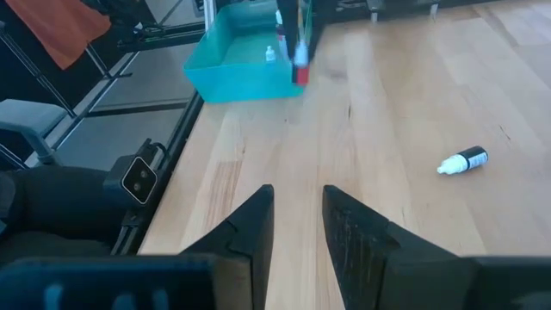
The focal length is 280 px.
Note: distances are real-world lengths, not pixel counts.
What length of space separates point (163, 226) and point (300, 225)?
15.3cm

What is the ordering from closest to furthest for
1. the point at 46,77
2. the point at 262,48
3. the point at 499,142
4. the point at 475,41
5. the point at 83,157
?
1. the point at 499,142
2. the point at 475,41
3. the point at 262,48
4. the point at 83,157
5. the point at 46,77

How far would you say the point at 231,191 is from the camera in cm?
32.4

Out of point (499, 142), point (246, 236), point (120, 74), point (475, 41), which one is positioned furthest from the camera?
point (120, 74)

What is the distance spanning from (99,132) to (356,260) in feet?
7.379

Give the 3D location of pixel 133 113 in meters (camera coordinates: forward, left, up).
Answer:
(2.030, 1.025, 0.290)

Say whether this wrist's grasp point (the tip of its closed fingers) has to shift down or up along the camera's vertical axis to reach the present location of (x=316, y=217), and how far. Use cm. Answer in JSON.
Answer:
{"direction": "down", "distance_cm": 4.7}

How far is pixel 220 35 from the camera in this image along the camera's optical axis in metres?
0.542

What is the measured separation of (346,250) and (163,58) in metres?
2.918

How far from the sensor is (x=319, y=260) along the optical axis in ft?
0.820

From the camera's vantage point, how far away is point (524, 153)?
0.933ft

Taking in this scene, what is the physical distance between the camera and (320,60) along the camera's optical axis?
1.601 ft

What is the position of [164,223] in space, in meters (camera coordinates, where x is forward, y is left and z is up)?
(0.311, 0.123, -0.079)

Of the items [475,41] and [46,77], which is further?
[46,77]

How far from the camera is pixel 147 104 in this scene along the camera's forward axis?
2074 millimetres

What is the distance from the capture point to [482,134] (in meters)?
0.311

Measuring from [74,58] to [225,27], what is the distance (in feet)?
7.252

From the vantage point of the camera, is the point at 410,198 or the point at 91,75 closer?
the point at 410,198

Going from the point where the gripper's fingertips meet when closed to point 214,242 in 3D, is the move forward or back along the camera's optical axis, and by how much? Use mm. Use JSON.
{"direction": "back", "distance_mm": 46}

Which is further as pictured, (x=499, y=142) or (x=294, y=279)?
(x=499, y=142)

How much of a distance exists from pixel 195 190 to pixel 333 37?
0.396 meters

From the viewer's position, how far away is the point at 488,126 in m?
0.318

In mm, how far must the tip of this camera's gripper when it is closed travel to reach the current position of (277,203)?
195

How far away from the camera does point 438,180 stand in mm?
283

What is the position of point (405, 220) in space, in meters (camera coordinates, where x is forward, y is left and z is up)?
(0.260, -0.124, -0.064)

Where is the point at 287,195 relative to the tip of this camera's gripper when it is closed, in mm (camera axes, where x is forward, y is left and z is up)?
(197, -4, -28)

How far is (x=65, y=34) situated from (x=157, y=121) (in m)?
1.046
